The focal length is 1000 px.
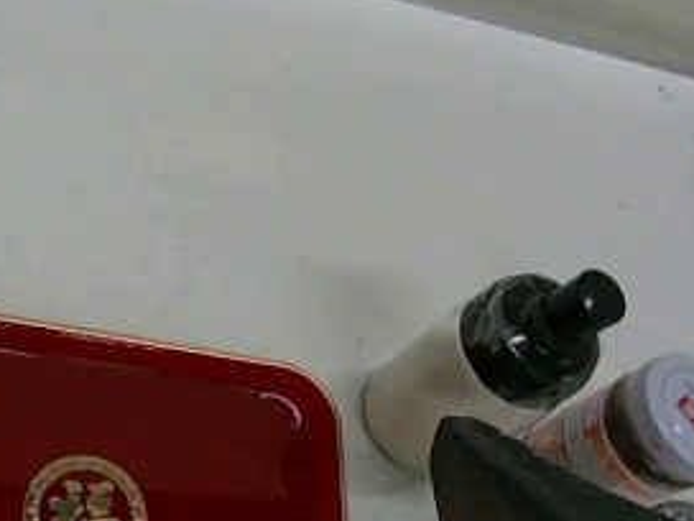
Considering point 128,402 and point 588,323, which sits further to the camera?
point 128,402

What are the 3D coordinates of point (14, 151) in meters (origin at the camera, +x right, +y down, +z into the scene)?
(-0.169, -0.056, 0.492)

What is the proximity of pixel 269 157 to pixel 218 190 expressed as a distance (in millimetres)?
44

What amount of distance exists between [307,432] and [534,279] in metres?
0.13

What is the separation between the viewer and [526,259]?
63.0 centimetres

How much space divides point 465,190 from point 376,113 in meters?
0.07

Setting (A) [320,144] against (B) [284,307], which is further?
(A) [320,144]

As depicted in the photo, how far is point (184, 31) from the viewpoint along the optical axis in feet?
1.94

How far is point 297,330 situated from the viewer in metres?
0.52

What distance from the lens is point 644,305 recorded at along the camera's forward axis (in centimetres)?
66.0

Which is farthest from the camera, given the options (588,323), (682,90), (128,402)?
(682,90)

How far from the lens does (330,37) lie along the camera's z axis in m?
0.65

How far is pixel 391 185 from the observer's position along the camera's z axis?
0.61m

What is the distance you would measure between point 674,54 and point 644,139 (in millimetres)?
116

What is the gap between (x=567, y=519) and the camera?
0.344 feet

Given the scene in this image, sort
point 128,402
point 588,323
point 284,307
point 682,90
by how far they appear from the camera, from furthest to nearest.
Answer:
1. point 682,90
2. point 284,307
3. point 128,402
4. point 588,323

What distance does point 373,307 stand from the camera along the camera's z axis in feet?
1.82

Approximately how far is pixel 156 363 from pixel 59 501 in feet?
0.27

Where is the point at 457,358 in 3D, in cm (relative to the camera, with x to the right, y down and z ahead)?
(4.8, 4.4, 45.5)

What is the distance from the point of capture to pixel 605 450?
19.74 inches

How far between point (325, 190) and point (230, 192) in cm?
6.1

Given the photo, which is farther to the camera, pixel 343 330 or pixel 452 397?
pixel 343 330

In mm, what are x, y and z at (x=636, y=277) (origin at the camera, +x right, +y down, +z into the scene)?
(180, 12, 670)
